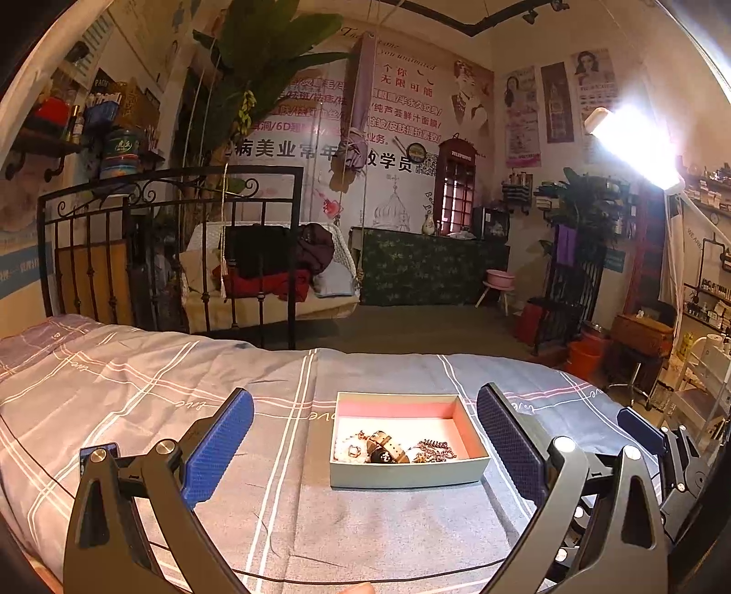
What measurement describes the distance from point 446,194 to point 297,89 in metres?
2.086

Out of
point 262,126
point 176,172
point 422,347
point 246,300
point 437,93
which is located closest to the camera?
point 176,172

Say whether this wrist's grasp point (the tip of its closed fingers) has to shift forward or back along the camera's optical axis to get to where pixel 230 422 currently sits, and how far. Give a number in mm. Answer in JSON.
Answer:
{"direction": "back", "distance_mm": 41}

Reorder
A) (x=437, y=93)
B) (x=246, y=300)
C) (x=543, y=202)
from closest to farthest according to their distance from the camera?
1. (x=246, y=300)
2. (x=543, y=202)
3. (x=437, y=93)

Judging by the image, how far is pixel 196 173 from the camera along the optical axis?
0.803m

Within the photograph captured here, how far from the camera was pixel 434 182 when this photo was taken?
9.945 ft

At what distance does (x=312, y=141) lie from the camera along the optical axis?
2448 millimetres

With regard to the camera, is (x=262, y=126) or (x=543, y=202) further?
(x=543, y=202)

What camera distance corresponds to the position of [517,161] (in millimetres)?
2829

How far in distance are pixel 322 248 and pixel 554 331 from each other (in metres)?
1.975

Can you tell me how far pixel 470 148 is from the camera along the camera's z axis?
117.37 inches

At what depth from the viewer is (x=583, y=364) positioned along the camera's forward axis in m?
1.657

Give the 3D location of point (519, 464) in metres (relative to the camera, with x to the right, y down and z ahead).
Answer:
(0.050, 0.051, 0.072)

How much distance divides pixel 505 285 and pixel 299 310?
2.281 m

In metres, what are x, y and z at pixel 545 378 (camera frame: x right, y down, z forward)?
(0.434, 0.169, 0.561)

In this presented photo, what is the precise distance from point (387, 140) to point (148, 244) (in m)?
2.556

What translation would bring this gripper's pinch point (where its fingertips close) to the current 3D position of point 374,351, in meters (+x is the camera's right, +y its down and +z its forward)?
(0.060, 0.254, 1.716)

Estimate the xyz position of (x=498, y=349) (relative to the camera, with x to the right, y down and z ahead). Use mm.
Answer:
(1027, 319, 1977)

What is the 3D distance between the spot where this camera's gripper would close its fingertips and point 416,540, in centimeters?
23.6

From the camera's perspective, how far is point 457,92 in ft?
8.982

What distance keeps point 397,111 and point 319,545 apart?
3483 millimetres

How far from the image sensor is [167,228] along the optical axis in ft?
6.238

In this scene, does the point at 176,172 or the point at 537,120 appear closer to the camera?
the point at 176,172

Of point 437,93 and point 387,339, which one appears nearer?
point 387,339

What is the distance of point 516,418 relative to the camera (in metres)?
0.082

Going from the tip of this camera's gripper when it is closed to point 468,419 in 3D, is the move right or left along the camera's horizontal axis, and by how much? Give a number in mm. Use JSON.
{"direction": "right", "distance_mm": 154}

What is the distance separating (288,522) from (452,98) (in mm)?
4049
